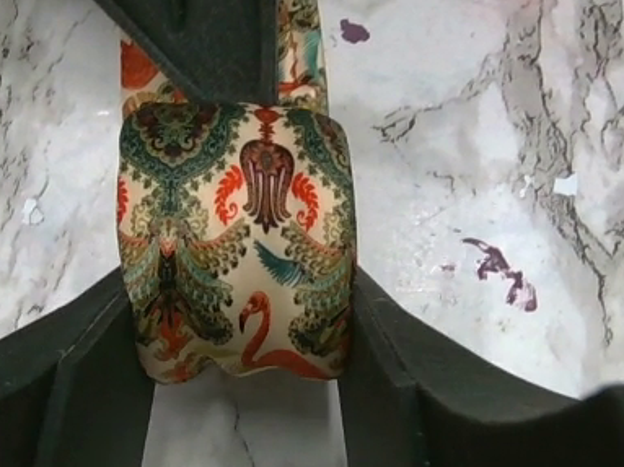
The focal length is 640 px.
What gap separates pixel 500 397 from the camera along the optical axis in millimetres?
74

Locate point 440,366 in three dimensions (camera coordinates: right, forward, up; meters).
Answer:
(0.017, 0.086, -0.017)

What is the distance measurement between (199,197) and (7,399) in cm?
5.4

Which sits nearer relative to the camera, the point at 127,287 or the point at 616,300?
the point at 127,287

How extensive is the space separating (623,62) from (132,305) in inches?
6.65

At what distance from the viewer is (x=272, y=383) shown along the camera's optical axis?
0.159 metres

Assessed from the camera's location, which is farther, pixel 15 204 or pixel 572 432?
pixel 15 204

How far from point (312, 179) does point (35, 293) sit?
0.274 feet

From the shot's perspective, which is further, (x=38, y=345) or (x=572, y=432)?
(x=38, y=345)

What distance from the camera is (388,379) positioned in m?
0.082

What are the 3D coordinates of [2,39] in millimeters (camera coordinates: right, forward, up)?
(-89, 175, 56)

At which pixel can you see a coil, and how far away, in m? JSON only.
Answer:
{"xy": [233, 238], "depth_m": 0.112}

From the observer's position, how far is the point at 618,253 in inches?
7.14

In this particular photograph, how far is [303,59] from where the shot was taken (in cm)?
16.5

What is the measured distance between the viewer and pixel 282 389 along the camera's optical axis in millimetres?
158

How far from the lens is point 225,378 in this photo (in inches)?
6.20

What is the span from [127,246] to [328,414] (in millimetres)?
71

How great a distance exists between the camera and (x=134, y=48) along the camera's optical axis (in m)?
0.175
